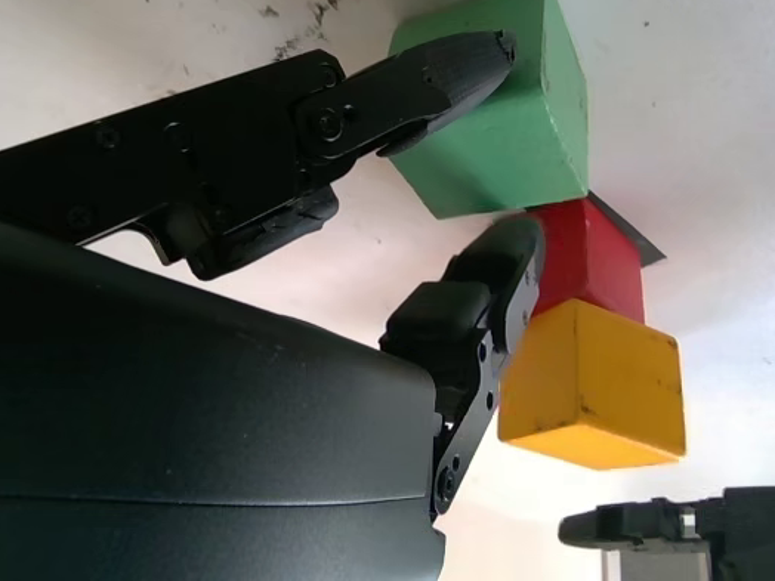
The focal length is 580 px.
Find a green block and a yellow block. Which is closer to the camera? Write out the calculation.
Green block: pixel (513, 153), depth ≈ 15.4 cm
Yellow block: pixel (592, 389), depth ≈ 19.7 cm
Depths: 15.4 < 19.7
Closer: green block
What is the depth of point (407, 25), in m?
0.182
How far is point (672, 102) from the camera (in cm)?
19.3
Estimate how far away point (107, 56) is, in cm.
22.0
